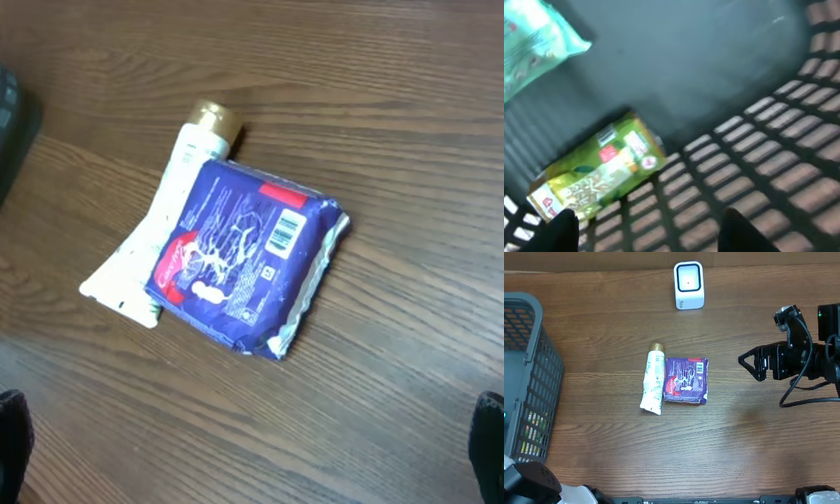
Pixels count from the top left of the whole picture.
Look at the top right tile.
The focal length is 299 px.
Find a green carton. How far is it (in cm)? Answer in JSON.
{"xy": [596, 174], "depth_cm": 27.9}
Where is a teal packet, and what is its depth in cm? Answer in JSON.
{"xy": [510, 46], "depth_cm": 26.7}
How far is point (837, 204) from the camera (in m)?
0.16
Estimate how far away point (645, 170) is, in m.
0.28
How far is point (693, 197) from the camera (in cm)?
23.3
